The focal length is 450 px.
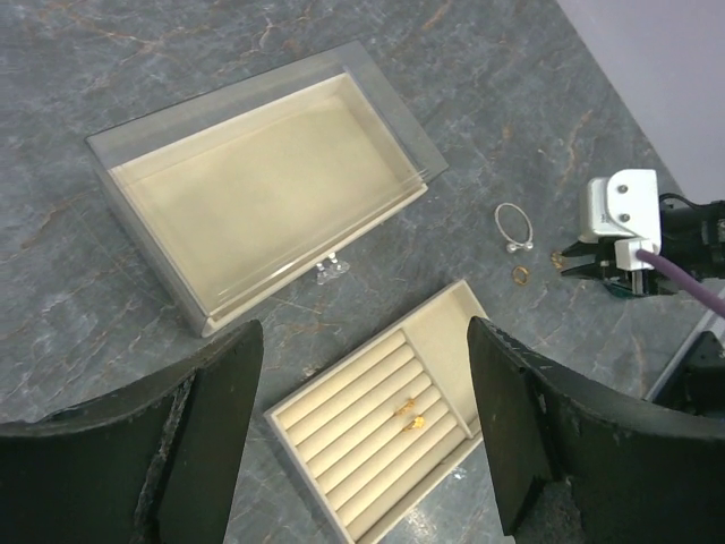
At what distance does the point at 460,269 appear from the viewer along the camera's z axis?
48.5 centimetres

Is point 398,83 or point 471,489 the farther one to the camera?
point 398,83

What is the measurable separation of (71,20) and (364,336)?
1.261 ft

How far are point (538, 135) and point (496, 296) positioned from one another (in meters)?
0.248

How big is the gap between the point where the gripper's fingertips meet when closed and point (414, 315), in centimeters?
27.1

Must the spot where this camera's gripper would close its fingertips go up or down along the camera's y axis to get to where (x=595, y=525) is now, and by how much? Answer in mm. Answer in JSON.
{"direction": "down", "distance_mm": 22}

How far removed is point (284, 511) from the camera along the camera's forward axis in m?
0.355

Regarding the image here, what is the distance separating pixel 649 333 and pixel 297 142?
1.669 feet

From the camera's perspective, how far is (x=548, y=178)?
0.579m

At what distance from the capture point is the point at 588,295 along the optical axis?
1.812ft

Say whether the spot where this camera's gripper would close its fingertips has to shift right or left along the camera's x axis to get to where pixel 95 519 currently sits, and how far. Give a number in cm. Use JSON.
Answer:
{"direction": "left", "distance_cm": 3.7}

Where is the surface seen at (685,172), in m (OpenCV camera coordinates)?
(0.509, -0.162, 0.707)

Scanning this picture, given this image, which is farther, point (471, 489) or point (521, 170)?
point (521, 170)

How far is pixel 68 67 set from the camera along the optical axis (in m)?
0.378

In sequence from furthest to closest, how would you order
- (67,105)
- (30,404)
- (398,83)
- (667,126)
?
(667,126)
(398,83)
(67,105)
(30,404)

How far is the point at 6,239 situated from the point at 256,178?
0.624ft

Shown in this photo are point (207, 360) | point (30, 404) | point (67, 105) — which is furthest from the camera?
point (67, 105)

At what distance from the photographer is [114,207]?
0.340 meters

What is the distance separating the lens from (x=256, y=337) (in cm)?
14.2

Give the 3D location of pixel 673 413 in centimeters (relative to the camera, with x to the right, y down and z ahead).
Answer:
(5.2, 2.4, 7.5)

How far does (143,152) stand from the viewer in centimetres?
30.9

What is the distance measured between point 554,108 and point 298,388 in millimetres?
524

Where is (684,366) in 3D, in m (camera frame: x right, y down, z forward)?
(0.414, 0.122, 0.577)

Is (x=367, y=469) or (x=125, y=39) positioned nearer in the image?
(x=367, y=469)

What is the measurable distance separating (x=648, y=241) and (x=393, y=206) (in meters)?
0.196

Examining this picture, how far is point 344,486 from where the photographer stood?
0.364m

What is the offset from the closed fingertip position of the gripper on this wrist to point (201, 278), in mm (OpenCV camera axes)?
(-125, -15, 185)
